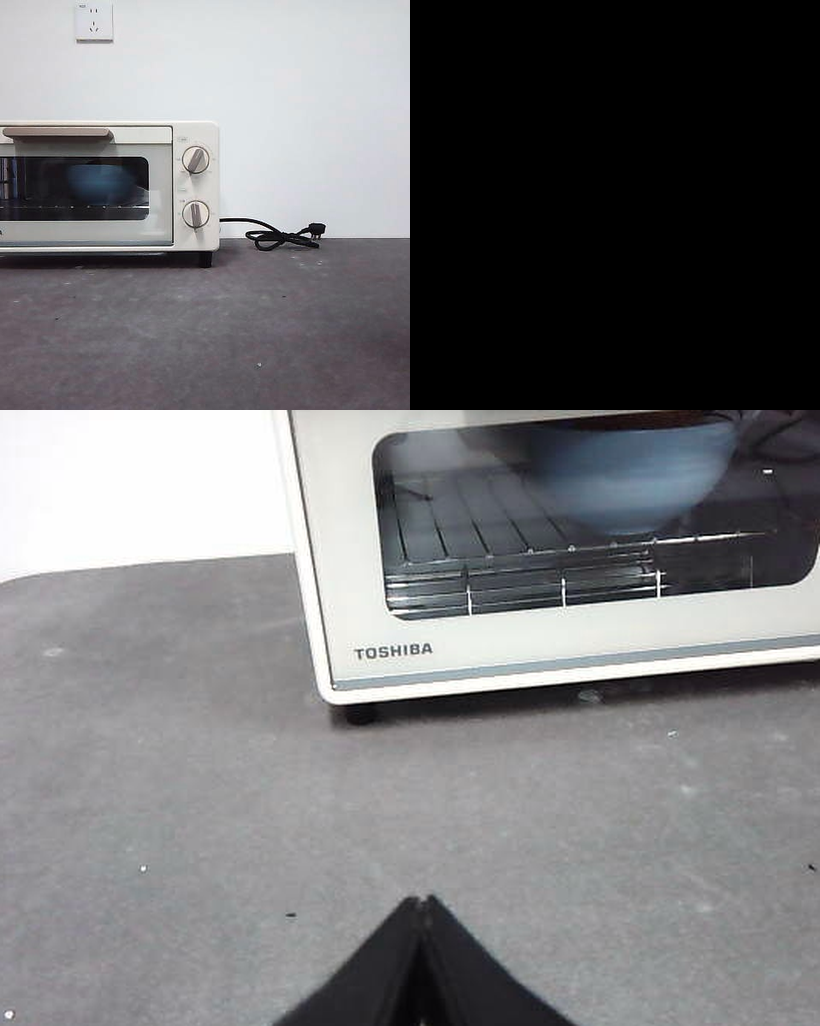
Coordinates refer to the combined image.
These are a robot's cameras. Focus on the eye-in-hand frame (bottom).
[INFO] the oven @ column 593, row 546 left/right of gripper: Right
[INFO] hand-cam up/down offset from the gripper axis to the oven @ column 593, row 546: 2.2 in up
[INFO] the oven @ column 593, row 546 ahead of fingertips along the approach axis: 10.4 in
